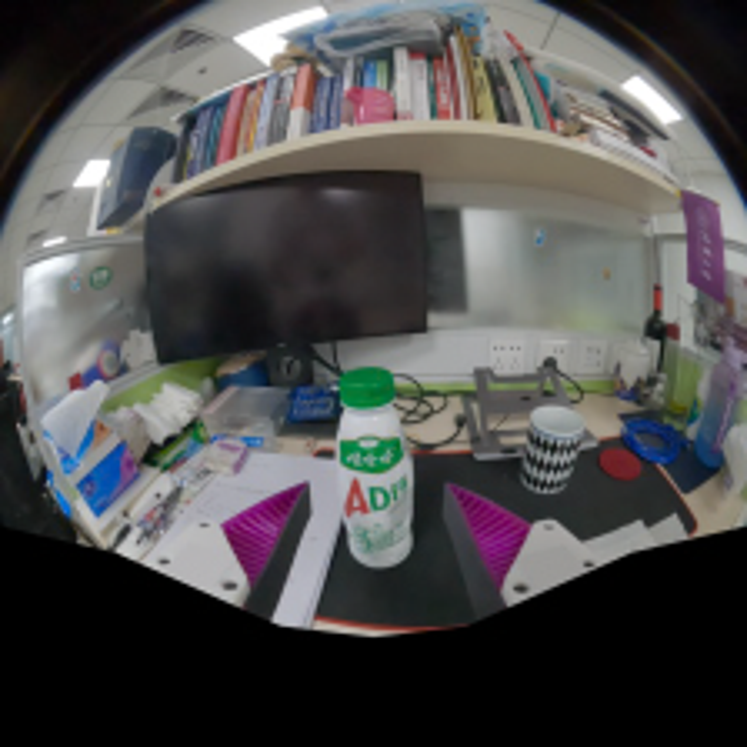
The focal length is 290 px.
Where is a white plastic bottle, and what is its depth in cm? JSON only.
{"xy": [371, 491], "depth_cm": 20.4}
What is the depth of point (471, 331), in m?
0.586
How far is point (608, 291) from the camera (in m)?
0.514
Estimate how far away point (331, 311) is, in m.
0.518
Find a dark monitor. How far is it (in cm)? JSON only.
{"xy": [295, 268], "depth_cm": 48.1}
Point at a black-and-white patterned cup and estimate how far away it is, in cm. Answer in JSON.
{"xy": [555, 455], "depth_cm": 28.9}
